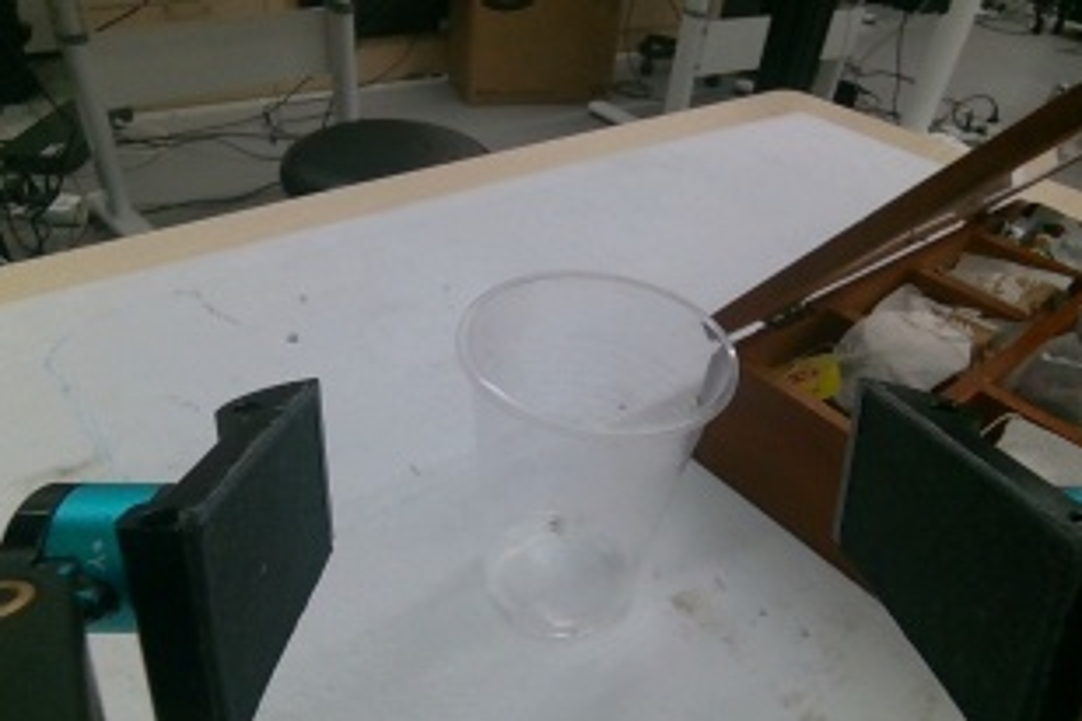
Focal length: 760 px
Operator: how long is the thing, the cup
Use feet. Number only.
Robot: 0.3
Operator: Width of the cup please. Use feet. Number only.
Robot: 0.2
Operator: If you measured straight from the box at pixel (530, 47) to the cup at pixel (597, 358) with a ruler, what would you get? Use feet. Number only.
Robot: 8.5
